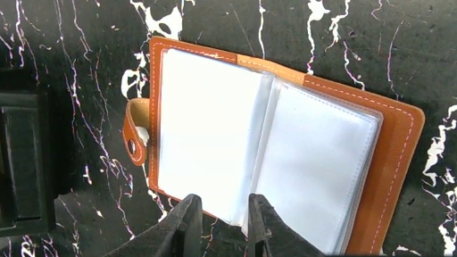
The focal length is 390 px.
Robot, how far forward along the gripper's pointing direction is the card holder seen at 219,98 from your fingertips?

approx. 7.8 cm

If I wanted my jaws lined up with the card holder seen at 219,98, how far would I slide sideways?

0.4 cm left

